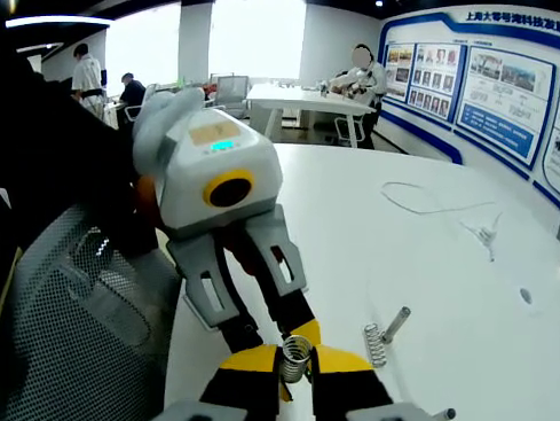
1. More than 1 meter between the camera and the surface at column 312, row 30?
A. No
B. Yes
B
2. What's the range from the camera to the surface at column 214, row 47?
A. 2.07 meters
B. 1.19 meters
C. 3.61 meters
C
3. What margin of depth does the surface at column 339, row 150 have over the surface at column 412, row 204?
A. 0.15 meters
B. 0.85 meters
C. 0.27 meters
D. 0.48 meters
C
